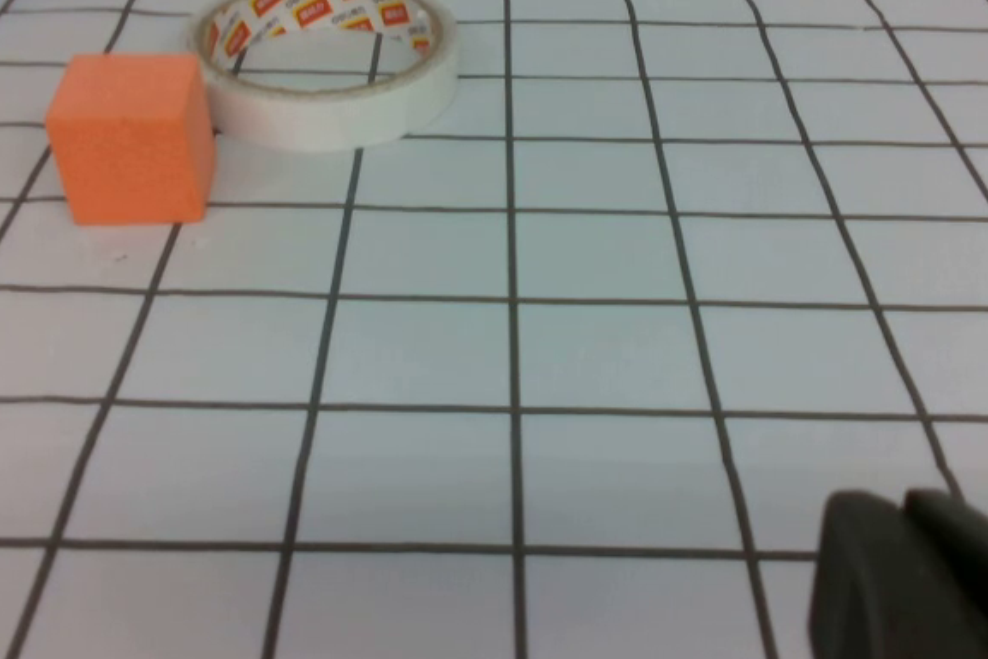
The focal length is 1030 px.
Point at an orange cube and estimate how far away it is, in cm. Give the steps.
Position in the image: (130, 137)
Endpoints: (128, 56), (131, 225)
Apparent size = sqrt((131 - 128)^2 + (225 - 56)^2) = 169 px
Actual size ≈ 4.6 cm
Distance = focal length * actual size / apparent size = 1030 * 4.6 / 169 = 28.0 cm
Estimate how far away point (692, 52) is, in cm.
36.5
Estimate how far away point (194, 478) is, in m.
0.221
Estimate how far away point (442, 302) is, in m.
0.265
